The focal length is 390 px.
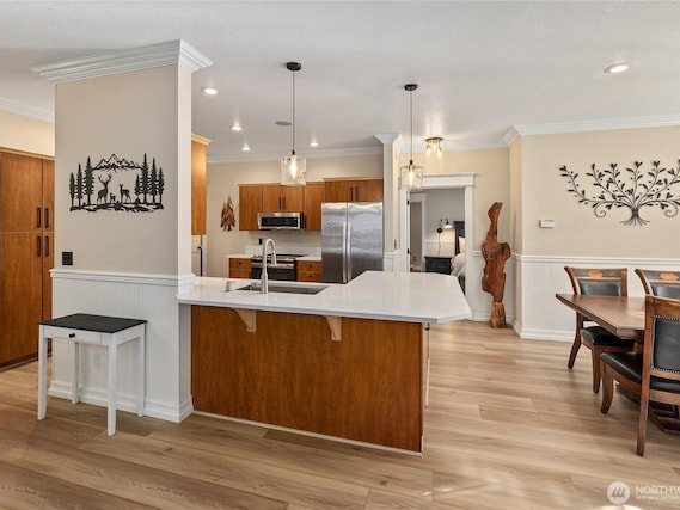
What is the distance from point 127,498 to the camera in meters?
1.84

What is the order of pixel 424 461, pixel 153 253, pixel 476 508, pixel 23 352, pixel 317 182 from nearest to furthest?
pixel 476 508 < pixel 424 461 < pixel 153 253 < pixel 23 352 < pixel 317 182

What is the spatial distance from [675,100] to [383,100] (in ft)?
9.43

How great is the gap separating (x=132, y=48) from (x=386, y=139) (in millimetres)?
3108

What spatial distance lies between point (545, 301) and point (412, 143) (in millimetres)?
2715

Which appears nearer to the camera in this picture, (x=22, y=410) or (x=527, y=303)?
(x=22, y=410)

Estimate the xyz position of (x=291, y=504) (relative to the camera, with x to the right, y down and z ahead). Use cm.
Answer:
(-23, 118, 182)

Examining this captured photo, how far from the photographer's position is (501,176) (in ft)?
18.0

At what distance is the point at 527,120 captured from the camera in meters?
4.43

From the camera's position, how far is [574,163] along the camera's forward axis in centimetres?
461

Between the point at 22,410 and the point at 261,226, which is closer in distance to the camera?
the point at 22,410

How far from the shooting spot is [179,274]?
8.59 ft

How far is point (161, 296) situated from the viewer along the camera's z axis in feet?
8.71

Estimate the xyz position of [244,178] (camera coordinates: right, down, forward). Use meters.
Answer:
(-1.61, -1.29, 6.45)

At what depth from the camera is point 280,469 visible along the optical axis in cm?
208

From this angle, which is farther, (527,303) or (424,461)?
(527,303)

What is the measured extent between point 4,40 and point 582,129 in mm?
5435

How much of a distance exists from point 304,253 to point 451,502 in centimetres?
468

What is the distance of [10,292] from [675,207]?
6932 millimetres

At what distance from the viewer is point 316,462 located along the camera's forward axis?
2157 millimetres

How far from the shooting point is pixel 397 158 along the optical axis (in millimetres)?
5293

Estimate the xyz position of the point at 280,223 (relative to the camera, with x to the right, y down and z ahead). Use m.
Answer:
(-0.93, -0.48, 5.97)

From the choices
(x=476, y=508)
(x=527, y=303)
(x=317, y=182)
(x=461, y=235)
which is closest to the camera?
(x=476, y=508)
